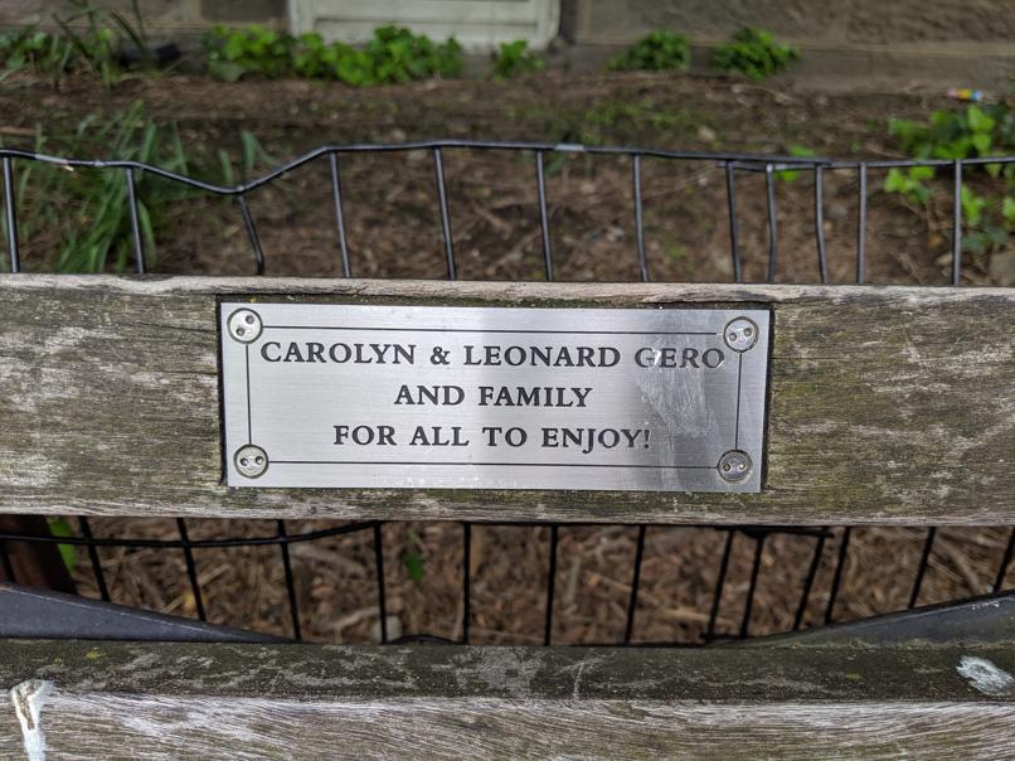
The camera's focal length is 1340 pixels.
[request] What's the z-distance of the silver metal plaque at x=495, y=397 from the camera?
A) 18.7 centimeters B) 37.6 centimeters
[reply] B
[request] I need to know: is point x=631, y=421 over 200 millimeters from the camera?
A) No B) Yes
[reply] B
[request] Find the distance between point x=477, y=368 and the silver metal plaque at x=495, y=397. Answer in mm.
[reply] 10 millimeters
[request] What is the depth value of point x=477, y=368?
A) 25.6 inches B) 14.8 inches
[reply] B
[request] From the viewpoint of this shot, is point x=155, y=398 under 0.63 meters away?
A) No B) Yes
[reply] B
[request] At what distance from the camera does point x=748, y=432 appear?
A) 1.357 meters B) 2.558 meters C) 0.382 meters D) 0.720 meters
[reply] C
